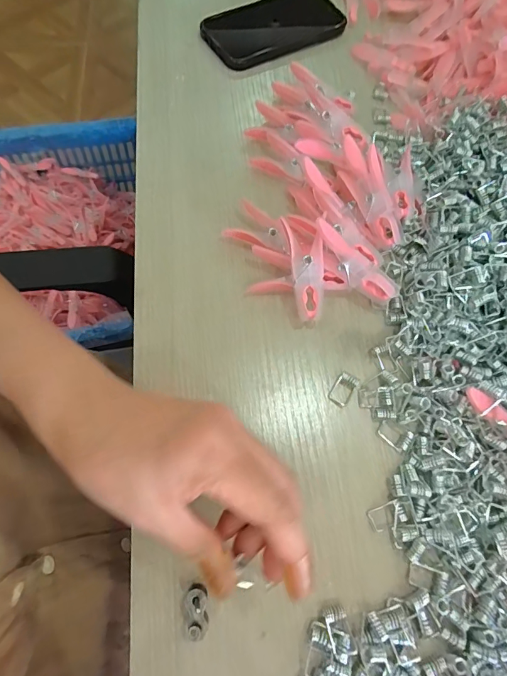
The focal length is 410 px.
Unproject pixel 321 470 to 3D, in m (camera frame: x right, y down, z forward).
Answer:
(0.044, 0.086, 0.271)

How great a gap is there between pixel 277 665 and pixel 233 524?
8.8 centimetres

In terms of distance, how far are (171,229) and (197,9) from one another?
0.279 metres

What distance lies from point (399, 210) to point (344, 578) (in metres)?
0.267

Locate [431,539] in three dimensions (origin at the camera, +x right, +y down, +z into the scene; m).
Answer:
(0.107, 0.122, 0.256)

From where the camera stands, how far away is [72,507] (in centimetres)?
30.7

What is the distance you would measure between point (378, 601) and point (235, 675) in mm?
90

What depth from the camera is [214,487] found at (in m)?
0.171

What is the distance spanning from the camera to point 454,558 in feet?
0.836

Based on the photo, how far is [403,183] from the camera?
1.122 feet

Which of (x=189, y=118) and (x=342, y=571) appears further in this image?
(x=189, y=118)

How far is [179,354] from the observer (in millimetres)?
288

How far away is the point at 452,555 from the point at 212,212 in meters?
0.294

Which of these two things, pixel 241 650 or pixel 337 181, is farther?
pixel 337 181

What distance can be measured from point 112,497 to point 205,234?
215 millimetres

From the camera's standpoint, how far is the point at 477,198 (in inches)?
13.62

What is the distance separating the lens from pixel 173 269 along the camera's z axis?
313mm

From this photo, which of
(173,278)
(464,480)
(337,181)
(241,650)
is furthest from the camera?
(337,181)

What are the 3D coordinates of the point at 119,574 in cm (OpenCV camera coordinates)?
(-10.1, 17.7, 30.4)

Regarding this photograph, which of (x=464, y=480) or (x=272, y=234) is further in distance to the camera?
(x=272, y=234)

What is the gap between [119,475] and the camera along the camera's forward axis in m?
0.180

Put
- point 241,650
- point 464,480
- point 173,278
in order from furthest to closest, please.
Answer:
point 173,278 → point 464,480 → point 241,650

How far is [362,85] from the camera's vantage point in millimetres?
426
